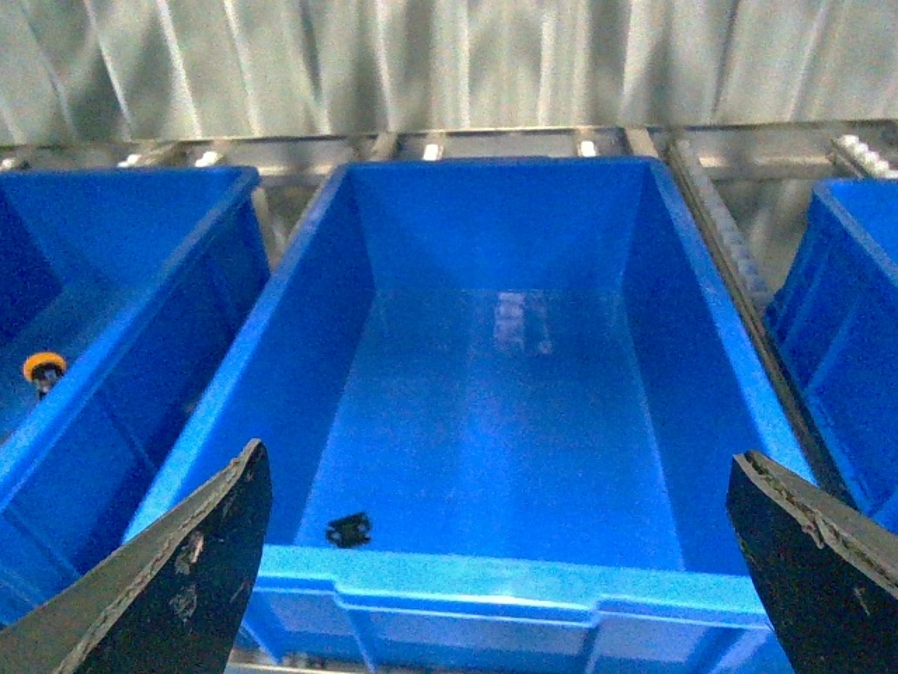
Relative to my fingers, the small black scrap near (x=347, y=532) is on my left.
In camera coordinates, the small black scrap near (x=347, y=532) has a depth of 18.1in.
To line up on the small black scrap near (x=347, y=532), the camera view shows the gripper should go down.
